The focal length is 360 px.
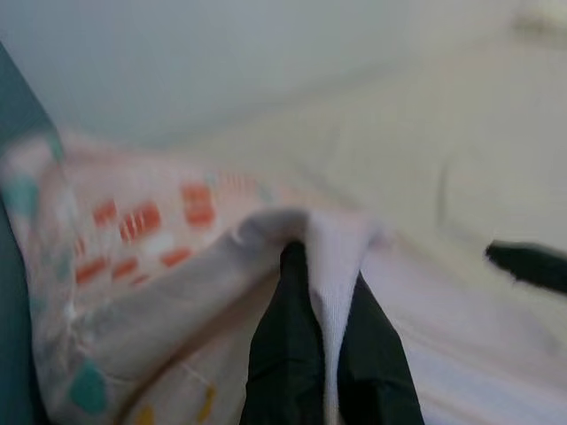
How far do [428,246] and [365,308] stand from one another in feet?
1.475

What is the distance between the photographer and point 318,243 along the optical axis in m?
0.080

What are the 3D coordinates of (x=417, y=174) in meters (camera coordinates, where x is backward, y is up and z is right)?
(-0.593, 0.064, 0.216)

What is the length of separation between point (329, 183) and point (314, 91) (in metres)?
0.362

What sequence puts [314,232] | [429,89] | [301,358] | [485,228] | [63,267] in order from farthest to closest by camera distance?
[429,89] → [485,228] → [63,267] → [314,232] → [301,358]

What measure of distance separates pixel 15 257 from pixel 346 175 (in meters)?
0.473

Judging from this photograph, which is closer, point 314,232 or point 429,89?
point 314,232

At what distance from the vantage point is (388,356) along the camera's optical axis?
0.203 feet

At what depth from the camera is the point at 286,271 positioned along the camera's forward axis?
75 mm

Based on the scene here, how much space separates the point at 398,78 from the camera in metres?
0.870

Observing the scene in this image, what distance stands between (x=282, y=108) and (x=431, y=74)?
36.7 cm

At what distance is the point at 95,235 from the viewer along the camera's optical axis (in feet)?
0.769

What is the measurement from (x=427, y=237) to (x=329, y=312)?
465 millimetres

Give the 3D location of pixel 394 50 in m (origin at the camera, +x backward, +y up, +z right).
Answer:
(-0.951, 0.433, 0.288)

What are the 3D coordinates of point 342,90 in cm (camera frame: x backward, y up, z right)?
(-85.8, 29.3, 13.5)

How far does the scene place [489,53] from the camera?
35.80 inches

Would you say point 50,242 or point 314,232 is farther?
point 50,242

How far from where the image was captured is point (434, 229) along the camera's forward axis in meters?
0.503

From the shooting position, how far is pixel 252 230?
100 mm

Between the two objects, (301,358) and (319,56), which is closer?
(301,358)

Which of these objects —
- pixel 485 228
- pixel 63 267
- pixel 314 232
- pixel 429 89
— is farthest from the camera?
pixel 429 89

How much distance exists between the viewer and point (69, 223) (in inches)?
9.71

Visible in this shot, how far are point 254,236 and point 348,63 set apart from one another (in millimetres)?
910
